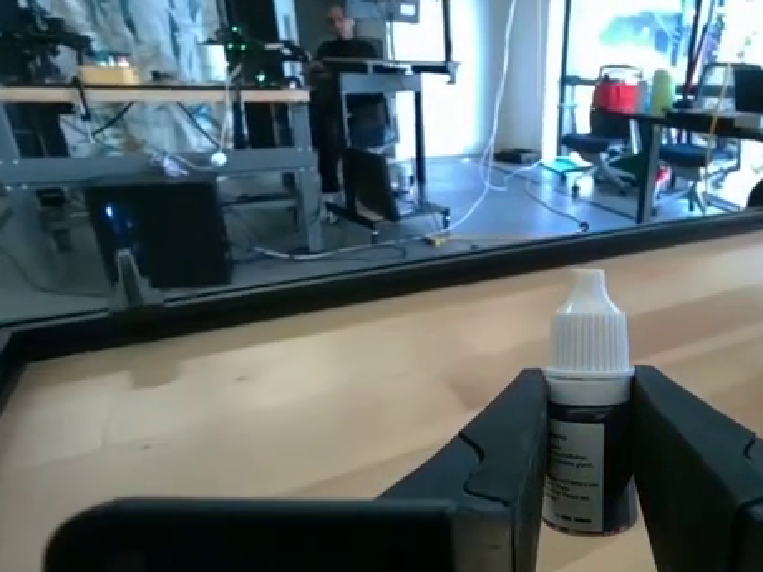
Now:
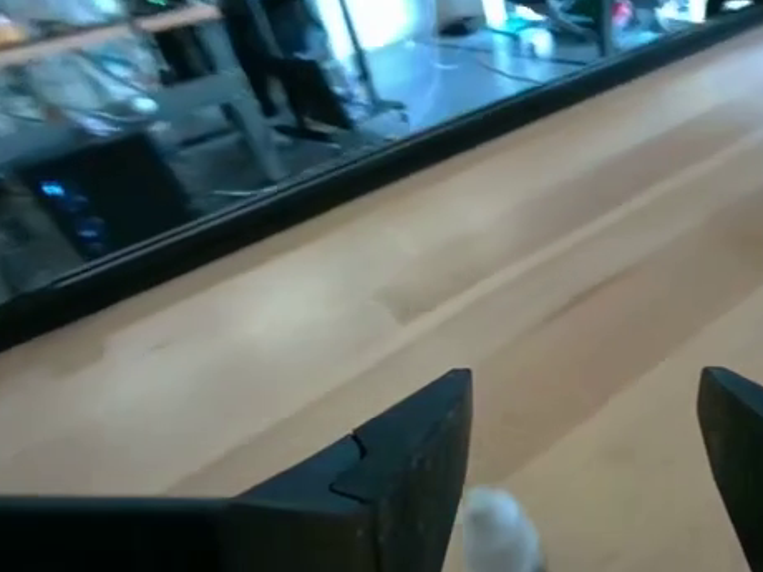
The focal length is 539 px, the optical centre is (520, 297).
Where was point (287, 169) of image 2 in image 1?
[326, 244]
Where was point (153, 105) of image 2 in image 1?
[225, 160]
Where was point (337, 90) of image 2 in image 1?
[392, 185]
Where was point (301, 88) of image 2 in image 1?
[359, 176]
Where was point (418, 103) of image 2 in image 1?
[462, 213]
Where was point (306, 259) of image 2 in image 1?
[380, 333]
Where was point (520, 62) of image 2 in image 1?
[562, 198]
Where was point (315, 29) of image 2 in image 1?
[390, 130]
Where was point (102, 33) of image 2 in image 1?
[204, 93]
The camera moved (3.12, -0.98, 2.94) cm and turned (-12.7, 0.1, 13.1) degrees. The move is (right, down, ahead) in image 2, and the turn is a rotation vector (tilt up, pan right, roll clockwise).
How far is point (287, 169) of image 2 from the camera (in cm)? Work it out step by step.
In image 1: (326, 244)
Lens distortion: small
With the camera's turn undone = (326, 244) rotated by (12.7, -0.1, -13.1) degrees = (296, 168)
Disparity in x = 296 − 287 = 9 px, too small to triangulate
Depth ≈ 278.4 cm
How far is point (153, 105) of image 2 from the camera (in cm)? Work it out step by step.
In image 1: (225, 160)
Lens distortion: small
With the camera's turn undone = (225, 160) rotated by (12.7, -0.1, -13.1) degrees = (164, 103)
Disparity in x = 164 − 153 = 11 px
Pixels from centre = 164 − 520 = -356 px
Depth = (focal length × move right − pixels from centre × move ahead) / disparity = (539 × 3.12 − (-356) × 2.94) / 11 = (1681.68 − (-1046.64)) / 11 = 2728.32 / 11 = 248.0 cm
